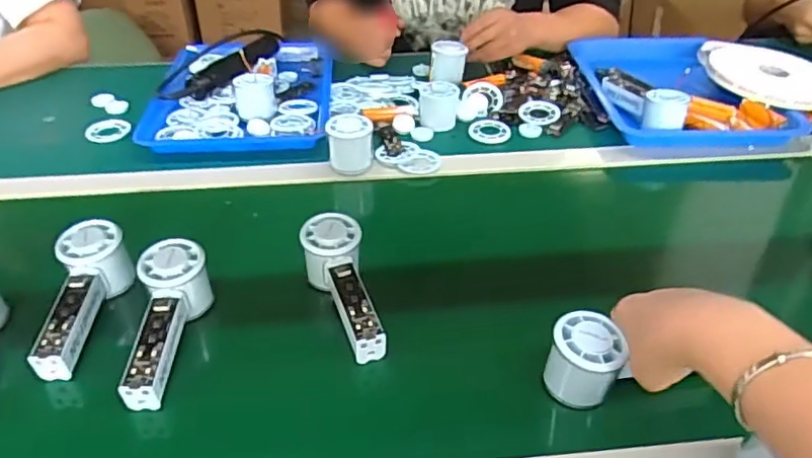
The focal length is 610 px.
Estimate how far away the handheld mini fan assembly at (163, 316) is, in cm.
53.2
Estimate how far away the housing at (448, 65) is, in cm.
94.1
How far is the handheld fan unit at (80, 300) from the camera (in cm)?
56.5
